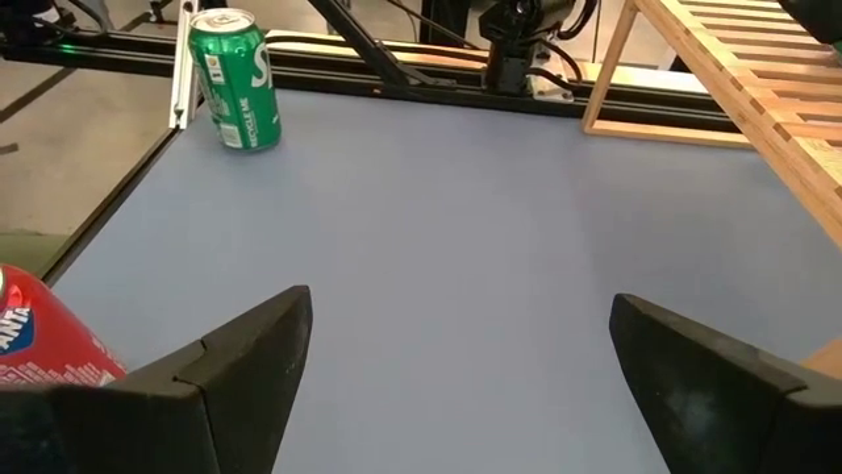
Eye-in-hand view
jaw tip to the red can located at <54, 353> distance ... 198 millimetres.
